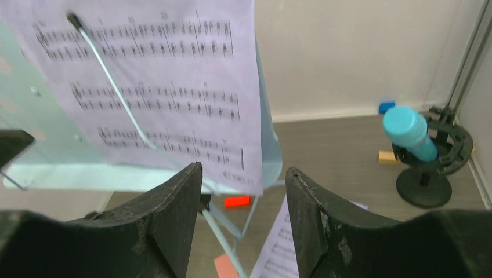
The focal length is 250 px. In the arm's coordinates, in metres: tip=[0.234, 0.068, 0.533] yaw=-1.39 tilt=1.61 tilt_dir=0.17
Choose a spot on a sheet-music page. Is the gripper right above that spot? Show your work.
Sheet-music page: pixel (176, 44)
Going straight down, the gripper lands: below the picture
Gap right in the picture ≈ -0.034 m
Gap up in the picture ≈ 0.081 m
Picture right, in the arm's axes = (cos(yaw), sin(yaw)) = (cos(-1.39), sin(-1.39)) = (0.180, -0.984)
Picture up, in the arm's axes = (-sin(yaw), cos(yaw)) = (0.984, 0.180)
Move = gap right × picture right + gap up × picture up = -0.034 × (0.180, -0.984) + 0.081 × (0.984, 0.180) = (0.074, 0.048) m
Target = tip + move = (0.234, 0.068) + (0.074, 0.048) = (0.308, 0.116) m
Distance to move = √(0.074² + 0.048²) = 0.088 m
Lined up (within 0.02 m)? 0.088 ≥ 0.02, so no
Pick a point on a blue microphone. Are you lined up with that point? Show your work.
Blue microphone: pixel (404, 121)
Going straight down, the gripper lands: below the picture
Gap right in the picture ≈ 0.148 m
Gap up in the picture ≈ 0.119 m
Picture right, in the arm's axes = (cos(yaw), sin(yaw)) = (cos(-1.39), sin(-1.39)) = (0.180, -0.984)
Picture up, in the arm's axes = (-sin(yaw), cos(yaw)) = (0.984, 0.180)
Move = gap right × picture right + gap up × picture up = 0.148 × (0.180, -0.984) + 0.119 × (0.984, 0.180) = (0.144, -0.124) m
Target = tip + move = (0.234, 0.068) + (0.144, -0.124) = (0.378, -0.056) m
Distance to move = √(0.144² + (-0.124)²) = 0.190 m
Lined up (within 0.02 m)? 0.190 ≥ 0.02, so no
